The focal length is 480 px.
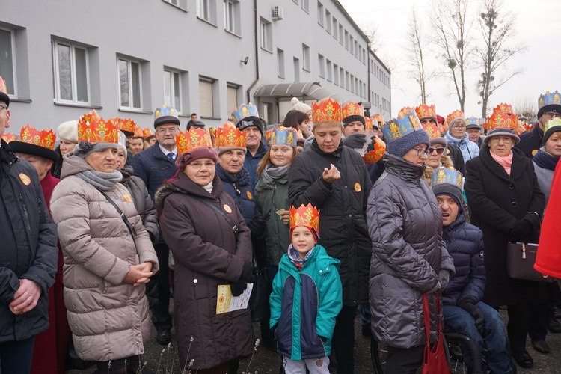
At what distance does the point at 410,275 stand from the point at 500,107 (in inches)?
137

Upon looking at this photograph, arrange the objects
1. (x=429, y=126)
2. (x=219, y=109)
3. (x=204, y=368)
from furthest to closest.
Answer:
(x=219, y=109) > (x=429, y=126) > (x=204, y=368)

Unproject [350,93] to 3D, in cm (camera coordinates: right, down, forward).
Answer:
(582, -776, 4019)

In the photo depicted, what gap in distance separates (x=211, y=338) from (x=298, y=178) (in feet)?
4.68

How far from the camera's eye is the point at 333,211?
12.8 ft

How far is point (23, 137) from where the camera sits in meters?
4.18

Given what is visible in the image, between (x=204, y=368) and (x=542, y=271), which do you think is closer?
(x=542, y=271)

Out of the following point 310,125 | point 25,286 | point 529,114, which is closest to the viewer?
point 25,286

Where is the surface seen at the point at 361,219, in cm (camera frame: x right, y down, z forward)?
(66, 27, 394)

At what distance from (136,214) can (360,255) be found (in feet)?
5.93

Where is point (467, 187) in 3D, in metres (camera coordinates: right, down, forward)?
(1.78, 0.00, 4.59)

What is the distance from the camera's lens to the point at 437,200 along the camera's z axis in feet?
13.5

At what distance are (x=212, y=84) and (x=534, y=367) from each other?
13693 mm

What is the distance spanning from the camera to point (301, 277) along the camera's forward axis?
3701 millimetres

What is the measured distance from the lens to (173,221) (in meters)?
3.49

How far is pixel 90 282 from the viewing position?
333 centimetres

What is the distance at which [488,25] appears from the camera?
25344mm

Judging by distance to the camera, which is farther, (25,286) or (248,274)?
(248,274)

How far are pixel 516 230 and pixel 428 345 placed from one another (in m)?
1.66

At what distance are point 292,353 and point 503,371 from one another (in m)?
1.58

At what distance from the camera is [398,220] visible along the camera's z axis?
3289 millimetres

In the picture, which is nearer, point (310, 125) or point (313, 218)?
point (313, 218)

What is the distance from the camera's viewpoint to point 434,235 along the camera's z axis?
342cm
